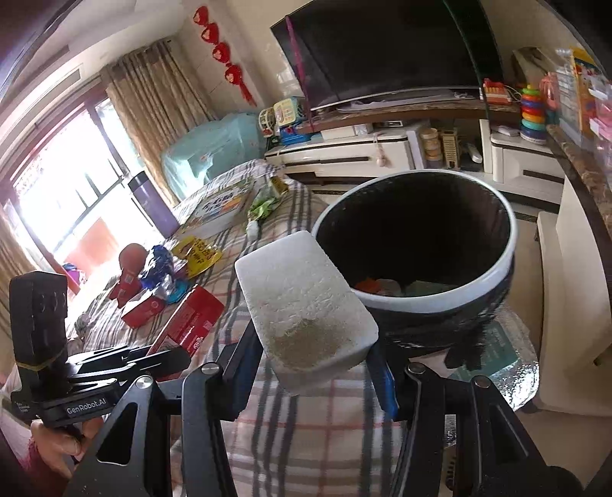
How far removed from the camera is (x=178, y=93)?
1.746 metres

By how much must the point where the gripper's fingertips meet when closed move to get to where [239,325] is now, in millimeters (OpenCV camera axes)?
(-68, 25, 83)

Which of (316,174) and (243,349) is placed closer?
(243,349)

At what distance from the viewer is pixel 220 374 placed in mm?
72

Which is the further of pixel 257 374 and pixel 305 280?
pixel 257 374

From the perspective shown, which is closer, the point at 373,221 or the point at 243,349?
the point at 243,349

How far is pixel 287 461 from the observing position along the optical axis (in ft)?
0.361

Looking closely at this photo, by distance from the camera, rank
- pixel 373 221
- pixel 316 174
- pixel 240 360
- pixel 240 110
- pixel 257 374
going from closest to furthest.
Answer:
pixel 240 360
pixel 257 374
pixel 373 221
pixel 316 174
pixel 240 110

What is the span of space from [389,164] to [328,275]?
1.180m

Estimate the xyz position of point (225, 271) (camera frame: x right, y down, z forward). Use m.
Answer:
(-0.110, 0.012, 0.294)

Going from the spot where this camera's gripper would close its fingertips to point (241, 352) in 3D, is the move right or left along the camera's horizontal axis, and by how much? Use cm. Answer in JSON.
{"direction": "left", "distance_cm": 2.8}

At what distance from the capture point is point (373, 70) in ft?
2.981

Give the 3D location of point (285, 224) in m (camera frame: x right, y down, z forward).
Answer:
(-0.032, -0.051, 0.312)

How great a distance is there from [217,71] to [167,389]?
8.709ft

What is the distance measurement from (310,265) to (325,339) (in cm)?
4.1

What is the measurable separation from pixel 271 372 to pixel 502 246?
227mm

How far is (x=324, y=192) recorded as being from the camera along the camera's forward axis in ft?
4.824

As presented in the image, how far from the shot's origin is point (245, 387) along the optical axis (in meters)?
0.078

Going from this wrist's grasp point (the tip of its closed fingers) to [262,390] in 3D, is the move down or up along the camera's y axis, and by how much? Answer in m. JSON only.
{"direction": "down", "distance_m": 0.061}

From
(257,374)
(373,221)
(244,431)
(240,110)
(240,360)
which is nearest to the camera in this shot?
(240,360)

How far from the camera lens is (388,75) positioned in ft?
2.921

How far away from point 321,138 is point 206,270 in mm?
1304

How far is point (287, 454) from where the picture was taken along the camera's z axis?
114mm

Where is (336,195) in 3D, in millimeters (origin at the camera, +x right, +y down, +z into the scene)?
(164, -399, 1379)

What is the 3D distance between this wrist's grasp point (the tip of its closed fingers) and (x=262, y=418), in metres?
0.084

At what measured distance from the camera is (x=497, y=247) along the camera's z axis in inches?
6.85

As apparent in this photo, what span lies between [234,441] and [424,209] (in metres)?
0.319
